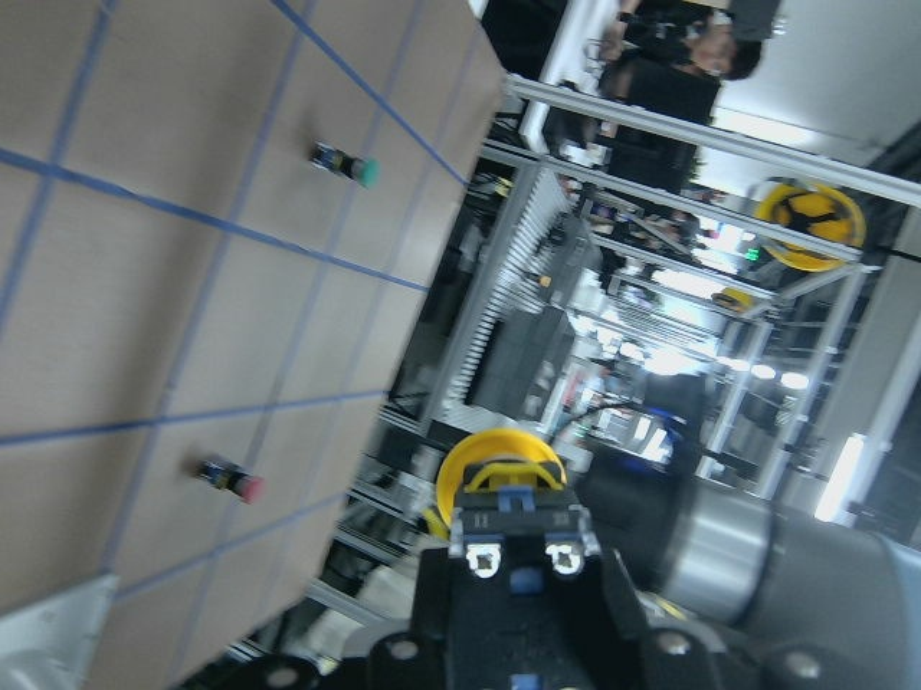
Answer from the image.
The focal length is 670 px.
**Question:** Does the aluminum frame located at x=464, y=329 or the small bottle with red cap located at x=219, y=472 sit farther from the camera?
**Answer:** The aluminum frame.

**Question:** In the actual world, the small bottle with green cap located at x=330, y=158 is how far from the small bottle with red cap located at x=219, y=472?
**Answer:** About 44.4 centimeters.

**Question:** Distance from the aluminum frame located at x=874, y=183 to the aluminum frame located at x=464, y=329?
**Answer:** About 114.4 centimeters.

